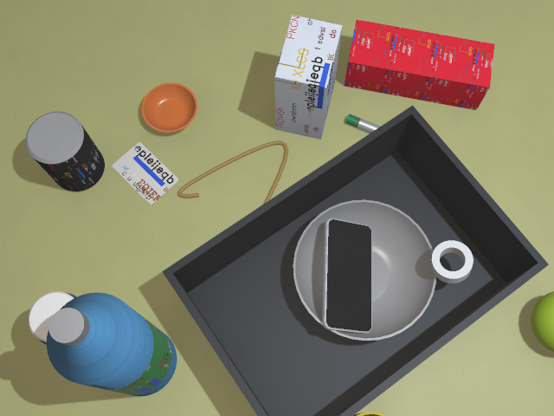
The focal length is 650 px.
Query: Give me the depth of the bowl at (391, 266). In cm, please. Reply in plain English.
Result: About 88.6 cm from the camera.
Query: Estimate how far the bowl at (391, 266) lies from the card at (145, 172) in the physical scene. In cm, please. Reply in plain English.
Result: 37.3 cm or so.
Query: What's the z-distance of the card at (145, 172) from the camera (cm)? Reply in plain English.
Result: The camera is 94.3 cm from the card at (145, 172).
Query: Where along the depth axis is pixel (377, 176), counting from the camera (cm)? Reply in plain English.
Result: About 93.3 cm.
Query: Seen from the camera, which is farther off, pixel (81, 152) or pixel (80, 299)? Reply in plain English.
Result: My answer is pixel (81, 152).
